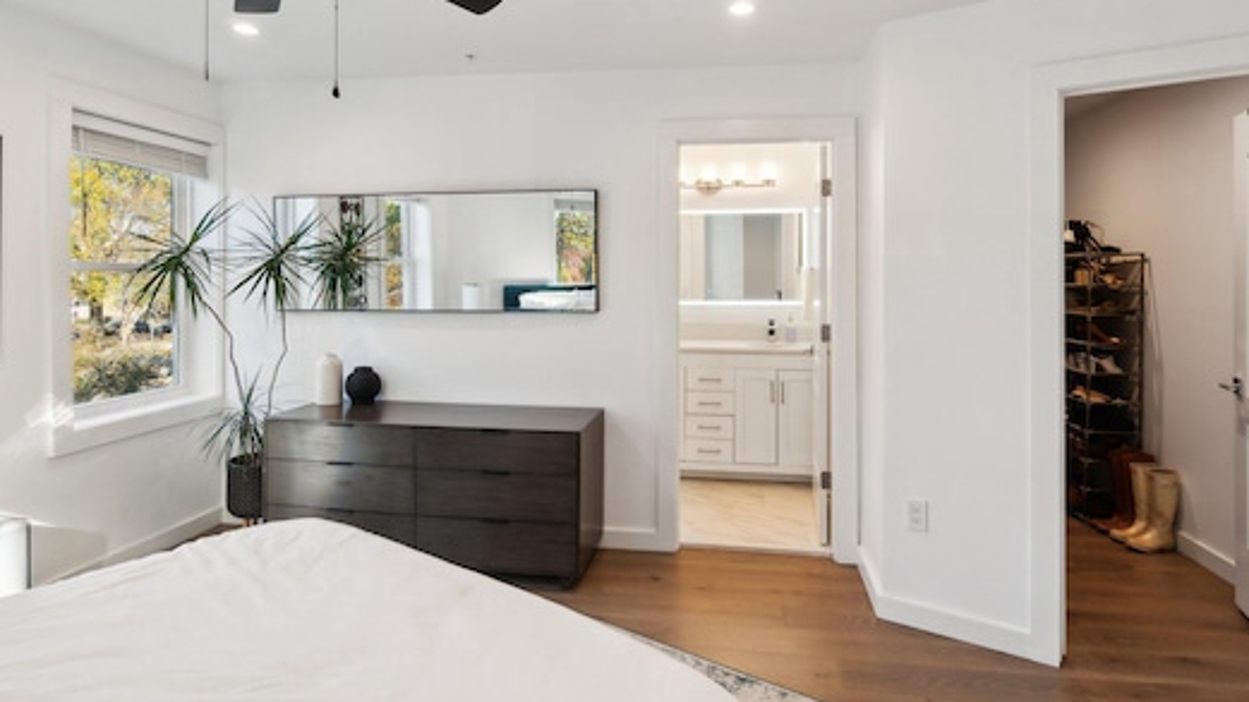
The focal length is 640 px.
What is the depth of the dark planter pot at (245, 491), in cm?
315.4
